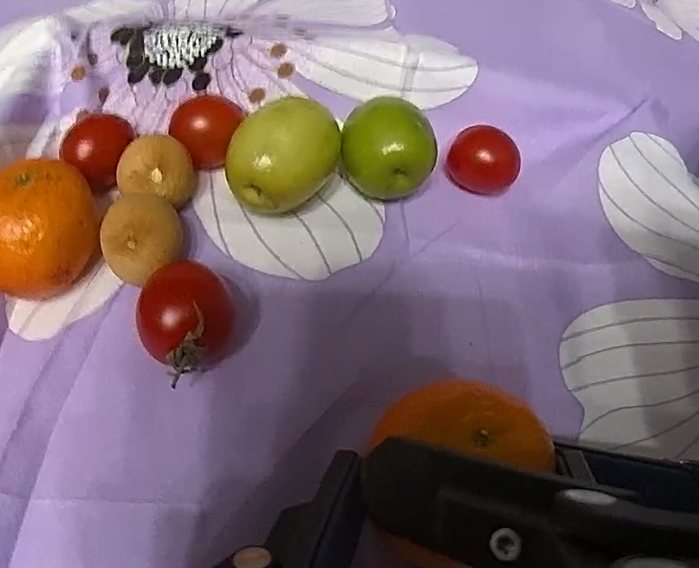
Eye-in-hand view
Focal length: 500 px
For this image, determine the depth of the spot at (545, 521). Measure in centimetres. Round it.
It's roughly 6cm from the lens.
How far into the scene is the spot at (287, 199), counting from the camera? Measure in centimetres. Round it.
I'd say 15cm.
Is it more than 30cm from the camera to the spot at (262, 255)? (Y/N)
N
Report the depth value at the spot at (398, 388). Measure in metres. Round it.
Around 0.14m.
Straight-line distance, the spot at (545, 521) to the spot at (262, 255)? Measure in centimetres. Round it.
~12cm
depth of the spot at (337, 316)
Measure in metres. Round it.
Close to 0.15m.
